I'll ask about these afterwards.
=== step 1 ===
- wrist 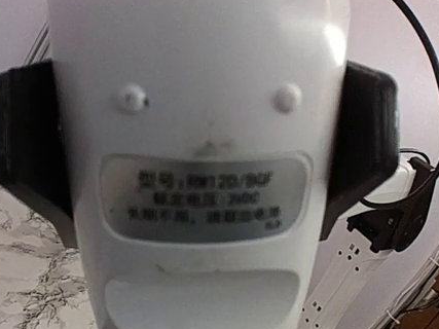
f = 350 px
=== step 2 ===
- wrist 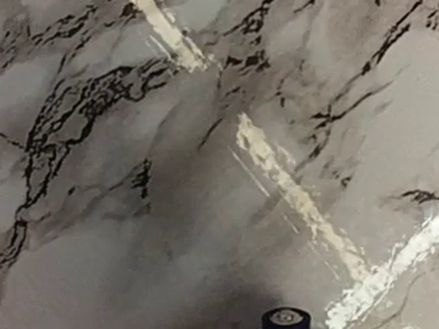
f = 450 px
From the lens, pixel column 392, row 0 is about 94 millimetres away.
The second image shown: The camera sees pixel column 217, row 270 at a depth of 99 millimetres.
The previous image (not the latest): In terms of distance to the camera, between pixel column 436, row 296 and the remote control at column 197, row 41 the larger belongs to pixel column 436, row 296.
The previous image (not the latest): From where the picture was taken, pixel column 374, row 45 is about 655 millimetres away.
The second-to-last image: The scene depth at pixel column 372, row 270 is 398 millimetres.
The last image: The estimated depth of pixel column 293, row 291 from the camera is 100 millimetres.
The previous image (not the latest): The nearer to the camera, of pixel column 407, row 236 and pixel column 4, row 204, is pixel column 407, row 236.
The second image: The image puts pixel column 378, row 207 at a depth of 99 millimetres.
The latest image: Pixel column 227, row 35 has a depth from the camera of 93 millimetres.
